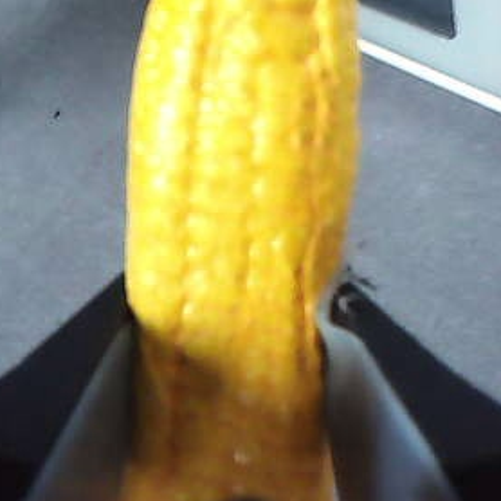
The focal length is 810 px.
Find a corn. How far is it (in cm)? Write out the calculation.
Location: (244, 105)
Edges: (128, 216), (344, 227)
Apparent size = sqrt((344 - 128)**2 + (227 - 216)**2) = 216 px
True size ~ 3.1 cm
Distance from the camera = focal length * true size / apparent size = 810 * 3.1 / 216 = 11.6 cm
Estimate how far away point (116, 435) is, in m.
0.110
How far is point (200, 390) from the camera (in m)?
0.113
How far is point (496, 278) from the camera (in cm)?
39.2
